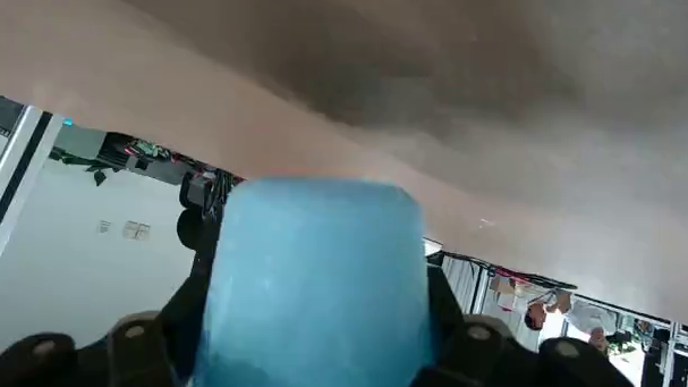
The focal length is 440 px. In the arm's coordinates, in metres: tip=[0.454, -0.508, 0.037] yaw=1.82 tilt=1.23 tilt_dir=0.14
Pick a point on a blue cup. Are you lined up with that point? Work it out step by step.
Blue cup: at (315, 291)
Where the gripper would land, going straight down: (368, 134)
Error right in the picture ~ 0.002 m
Error up in the picture ~ 0.060 m (measured in the arm's xy plane; from this camera angle, the point appears below the landing spot)
Picture right, in the arm's axes = (cos(yaw), sin(yaw)) = (cos(1.82), sin(1.82)) = (-0.247, 0.969)
Picture up, in the arm's axes = (-sin(yaw), cos(yaw)) = (-0.969, -0.247)
Move = error right * picture right + error up * picture up = 0.002 * (-0.247, 0.969) + 0.060 * (-0.969, -0.247) = (-0.059, -0.013) m
Target = tip + move = (0.454, -0.508) + (-0.059, -0.013) = (0.395, -0.521) m
Distance to move = sqrt((-0.059)**2 + (-0.013)**2) = 0.060 m
Lined up (within 0.02 m)? 0.060 >= 0.02, so no
